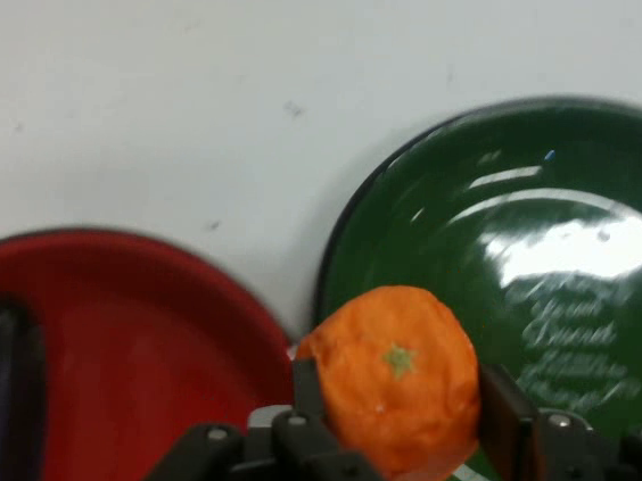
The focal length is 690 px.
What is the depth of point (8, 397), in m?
0.296
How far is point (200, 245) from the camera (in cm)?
35.4
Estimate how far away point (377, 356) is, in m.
0.172
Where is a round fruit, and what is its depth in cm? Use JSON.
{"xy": [402, 381], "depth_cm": 16.7}
